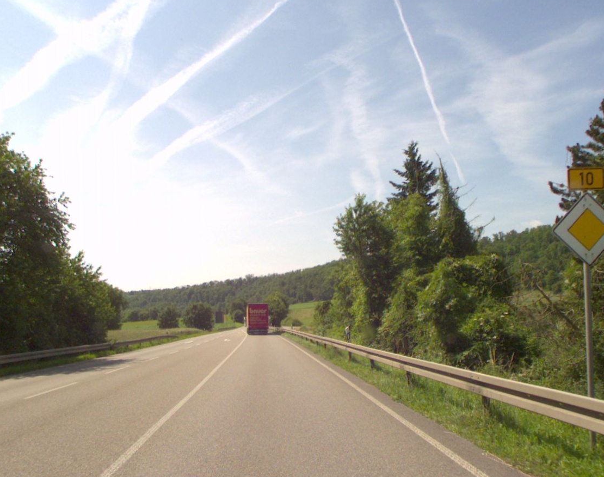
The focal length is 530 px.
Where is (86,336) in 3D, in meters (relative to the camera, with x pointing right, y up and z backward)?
(-14.88, -6.65, -34.58)

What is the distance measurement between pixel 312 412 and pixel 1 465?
4.82 metres

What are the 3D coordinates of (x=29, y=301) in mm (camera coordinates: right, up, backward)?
(-15004, -3390, -27620)

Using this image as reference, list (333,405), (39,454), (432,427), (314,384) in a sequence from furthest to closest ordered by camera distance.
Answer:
(314,384) → (333,405) → (432,427) → (39,454)

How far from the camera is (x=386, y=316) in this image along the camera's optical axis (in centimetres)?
2979

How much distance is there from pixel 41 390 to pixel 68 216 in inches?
649

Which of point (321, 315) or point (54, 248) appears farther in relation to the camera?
point (321, 315)

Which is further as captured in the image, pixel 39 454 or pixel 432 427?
pixel 432 427

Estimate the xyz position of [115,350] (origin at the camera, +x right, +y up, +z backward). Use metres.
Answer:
(-12.35, -7.26, -33.17)

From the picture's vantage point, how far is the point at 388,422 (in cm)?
775

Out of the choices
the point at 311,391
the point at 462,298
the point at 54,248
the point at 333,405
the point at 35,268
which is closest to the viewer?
the point at 333,405

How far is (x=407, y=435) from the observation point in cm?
680

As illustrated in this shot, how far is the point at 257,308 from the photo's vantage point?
64534mm

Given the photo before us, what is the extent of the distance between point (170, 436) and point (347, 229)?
81.1 ft

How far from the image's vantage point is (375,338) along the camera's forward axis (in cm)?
3060

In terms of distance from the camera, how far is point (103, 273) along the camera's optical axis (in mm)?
37753

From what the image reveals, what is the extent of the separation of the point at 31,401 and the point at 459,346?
16.5 meters

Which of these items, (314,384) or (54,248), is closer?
(314,384)

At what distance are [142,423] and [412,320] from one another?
65.6 ft

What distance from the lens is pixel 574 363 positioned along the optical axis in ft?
39.6

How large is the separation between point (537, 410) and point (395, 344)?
69.7 ft

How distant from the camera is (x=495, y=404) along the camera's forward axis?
299 inches

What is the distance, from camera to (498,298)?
83.5 ft
